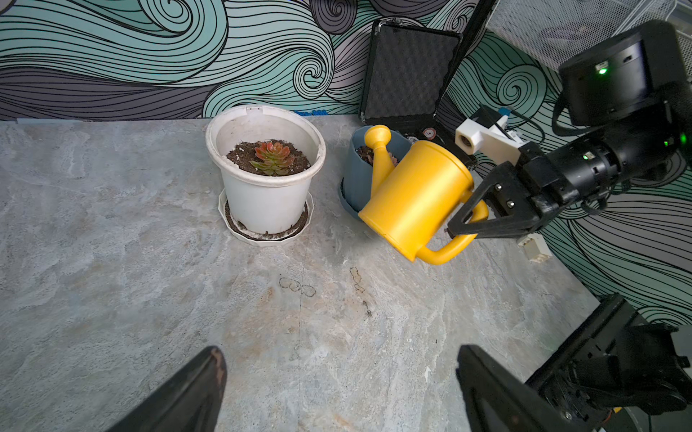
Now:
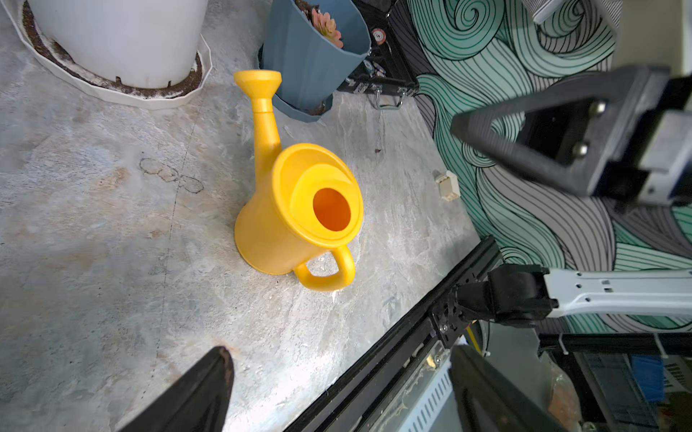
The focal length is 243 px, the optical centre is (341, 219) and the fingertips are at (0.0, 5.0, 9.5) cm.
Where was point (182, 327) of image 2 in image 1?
[312, 402]
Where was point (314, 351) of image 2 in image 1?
[415, 431]
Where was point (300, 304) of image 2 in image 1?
[396, 383]
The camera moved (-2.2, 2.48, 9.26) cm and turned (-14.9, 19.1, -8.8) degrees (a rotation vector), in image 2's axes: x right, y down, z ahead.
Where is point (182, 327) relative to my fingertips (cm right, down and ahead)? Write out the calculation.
Same point in image 1: (312, 402)
Lens distortion: small
With the camera's turn undone = (312, 402) rotated by (14.9, -19.1, 8.8) degrees = (211, 319)
Parallax in x = 211 - 182 = 29 px
Pixels from centre = 211 - 341 = -130 px
Depth = (focal length · move right - pixels from centre · move ahead) / parallax = (243 · (-2.2) - (-130) · 9.26) / 29 = (-534.6 - (-1203.8)) / 29 = 669.2 / 29 = 23.1 cm
Right of the camera ≈ -15.1 cm
Down from the camera ≈ 9.6 cm
From the fingertips = (right, down, depth) - fingertips = (-15.1, 9.6, 23.1) - (0.0, 5.0, 9.5) = (-15.1, 4.6, 13.6) cm
Between the fingers? no
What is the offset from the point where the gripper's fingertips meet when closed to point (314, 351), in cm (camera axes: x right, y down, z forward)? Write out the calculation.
Same point in image 1: (415, 431)
Lens distortion: small, but non-square pixels can throw off triangulation
Depth by eye ≈ 28.5 cm
Right of the camera ≈ -3.2 cm
Down from the camera ≈ 14.5 cm
From the fingertips = (right, down, depth) - fingertips = (-3.2, 14.5, 28.5) - (0.0, 5.0, 9.5) = (-3.2, 9.5, 19.0) cm
Between the fingers? no
